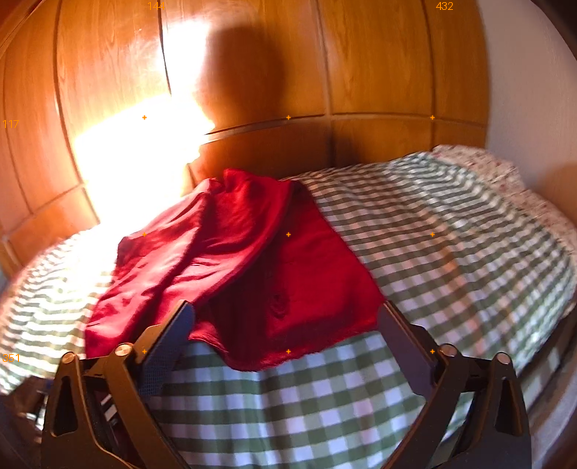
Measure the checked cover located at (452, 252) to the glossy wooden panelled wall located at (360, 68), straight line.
50.9 centimetres
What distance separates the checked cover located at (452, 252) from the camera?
27.8 centimetres
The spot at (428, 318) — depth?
20.2 centimetres
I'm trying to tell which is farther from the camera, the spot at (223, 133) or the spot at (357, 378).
The spot at (223, 133)
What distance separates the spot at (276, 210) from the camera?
36.0 centimetres
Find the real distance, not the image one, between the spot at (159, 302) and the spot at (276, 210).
22.2 centimetres
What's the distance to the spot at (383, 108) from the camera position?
54.3 centimetres
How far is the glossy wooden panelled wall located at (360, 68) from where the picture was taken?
46.8 centimetres
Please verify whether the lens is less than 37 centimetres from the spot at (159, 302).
Yes
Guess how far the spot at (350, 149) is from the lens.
60.5 centimetres
